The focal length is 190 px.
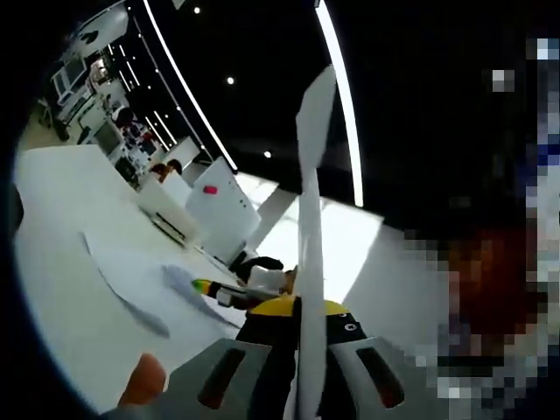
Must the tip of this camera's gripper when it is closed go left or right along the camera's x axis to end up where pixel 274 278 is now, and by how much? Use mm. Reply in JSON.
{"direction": "left", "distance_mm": 42}

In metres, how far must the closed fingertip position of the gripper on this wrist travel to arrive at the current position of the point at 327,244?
2.759

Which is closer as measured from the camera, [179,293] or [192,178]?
[179,293]

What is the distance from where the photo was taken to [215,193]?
52.34 inches

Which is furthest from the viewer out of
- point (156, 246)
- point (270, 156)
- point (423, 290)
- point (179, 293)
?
point (270, 156)

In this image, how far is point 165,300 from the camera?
0.241 metres

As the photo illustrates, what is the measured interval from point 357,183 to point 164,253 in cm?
238.5

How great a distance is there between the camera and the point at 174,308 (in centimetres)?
24.3

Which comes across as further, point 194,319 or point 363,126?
point 363,126

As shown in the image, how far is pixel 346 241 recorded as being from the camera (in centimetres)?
268.9

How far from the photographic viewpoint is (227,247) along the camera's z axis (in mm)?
1624

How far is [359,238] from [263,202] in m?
2.142

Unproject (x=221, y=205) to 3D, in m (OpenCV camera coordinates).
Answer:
(-0.603, -0.050, 1.415)

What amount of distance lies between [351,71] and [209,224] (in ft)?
6.901

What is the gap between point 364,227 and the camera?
275.2 centimetres

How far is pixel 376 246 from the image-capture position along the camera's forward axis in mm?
2472

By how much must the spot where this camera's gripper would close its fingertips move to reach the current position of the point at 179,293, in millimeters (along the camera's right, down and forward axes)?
(-256, 132, 196)

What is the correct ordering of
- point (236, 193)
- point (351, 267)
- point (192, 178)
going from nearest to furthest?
point (236, 193) → point (351, 267) → point (192, 178)

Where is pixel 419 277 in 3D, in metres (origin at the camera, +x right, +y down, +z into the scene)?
(1.620, 0.873, 1.913)

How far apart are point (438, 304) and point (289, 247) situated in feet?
8.109

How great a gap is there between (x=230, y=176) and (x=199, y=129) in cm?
409.8

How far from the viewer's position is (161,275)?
12.52 inches

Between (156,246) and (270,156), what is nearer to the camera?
(156,246)

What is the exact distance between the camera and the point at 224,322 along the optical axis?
0.361 metres

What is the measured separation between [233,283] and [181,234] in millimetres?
419

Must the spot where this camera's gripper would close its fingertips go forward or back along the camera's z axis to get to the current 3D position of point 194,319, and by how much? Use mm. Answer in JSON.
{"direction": "forward", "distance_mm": 142}

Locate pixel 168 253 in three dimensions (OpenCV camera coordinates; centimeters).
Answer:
(-43.2, 14.2, 50.4)
